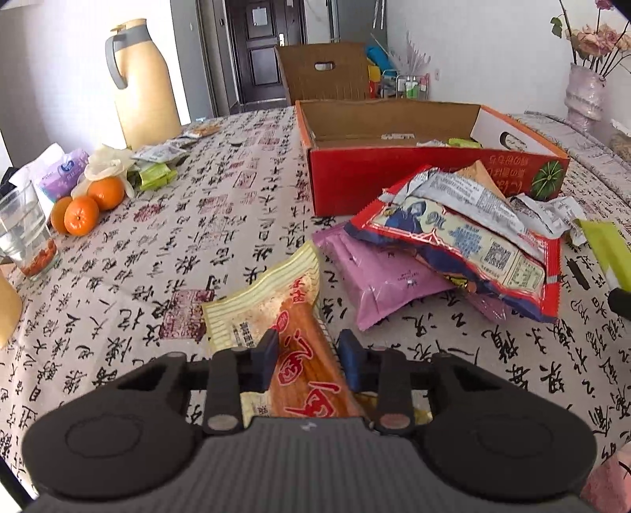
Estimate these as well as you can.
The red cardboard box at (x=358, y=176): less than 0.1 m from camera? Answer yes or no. no
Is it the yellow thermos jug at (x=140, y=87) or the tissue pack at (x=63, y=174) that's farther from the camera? the yellow thermos jug
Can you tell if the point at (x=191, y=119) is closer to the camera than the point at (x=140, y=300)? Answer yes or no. no
